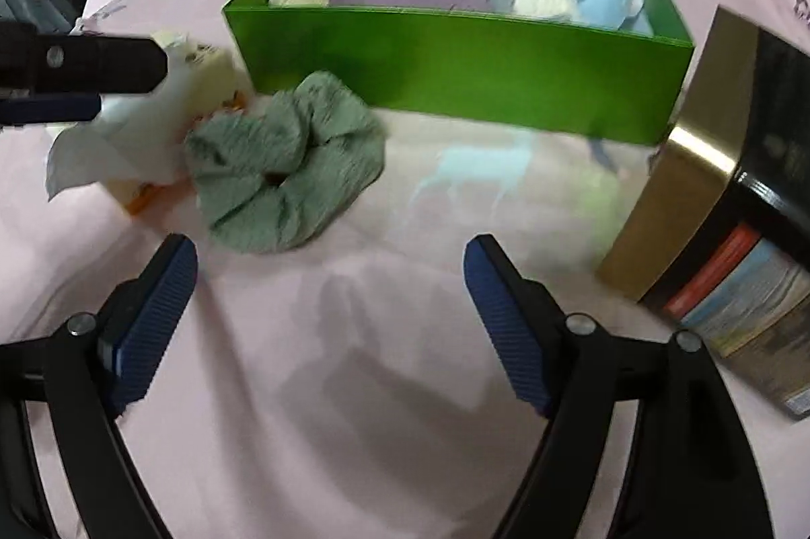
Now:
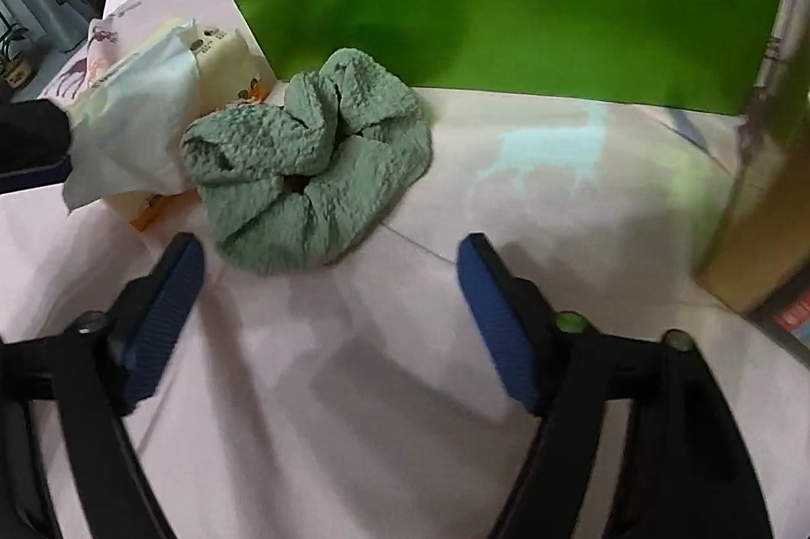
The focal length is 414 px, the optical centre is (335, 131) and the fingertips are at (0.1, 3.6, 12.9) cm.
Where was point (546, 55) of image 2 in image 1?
[484, 89]
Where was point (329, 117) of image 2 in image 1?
[303, 129]
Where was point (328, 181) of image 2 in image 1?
[299, 179]
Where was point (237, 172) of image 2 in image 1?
[229, 168]
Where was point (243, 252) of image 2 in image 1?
[229, 233]
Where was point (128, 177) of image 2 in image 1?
[126, 165]
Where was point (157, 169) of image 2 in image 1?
[152, 162]
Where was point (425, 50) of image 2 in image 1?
[382, 78]
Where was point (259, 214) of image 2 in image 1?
[243, 203]
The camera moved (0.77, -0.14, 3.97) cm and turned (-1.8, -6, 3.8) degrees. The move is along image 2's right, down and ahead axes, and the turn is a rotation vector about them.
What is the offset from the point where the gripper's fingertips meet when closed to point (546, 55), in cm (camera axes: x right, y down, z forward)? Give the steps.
Match in image 1: (484, 89)
Lens distortion: too large to triangulate
Depth by eye ≈ 15.9 cm
Right of the camera ≈ 9.0 cm
Down from the camera ≈ -3.3 cm
From the fingertips = (right, down, depth) - fingertips = (9.0, -3.3, 15.9) - (0.1, 3.6, 12.9) = (8.9, -6.9, 3.0) cm
Between the fingers? no
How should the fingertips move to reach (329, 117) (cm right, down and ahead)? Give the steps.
Match in image 1: (303, 129)
Lens distortion: small
Corrected for the turn = (303, 129) rotated by (1.8, 6, -3.8) degrees = (346, 117)
Shift in x = 346 - 329 = 17 px
Pixels from centre = 346 - 335 = 11 px
Depth = (focal length × move right - pixels from centre × move ahead) / shift = (414 × 0.77 - 11 × 3.97) / 17 = (318.78 - 43.67) / 17 = 275.11 / 17 = 16.2 cm
Right of the camera = (x - centre x) × depth / focal length = (329 - 335) × 16.2 / 414 = -0.2 cm
Down from the camera = (y - centre y) × depth / focal length = (117 - 131) × 16.2 / 414 = -0.5 cm
From the fingertips = (right, down, depth) - fingertips = (-0.2, -0.5, 16.2) - (0.1, 3.6, 12.9) = (-0.3, -4.1, 3.3) cm
Between the fingers? no
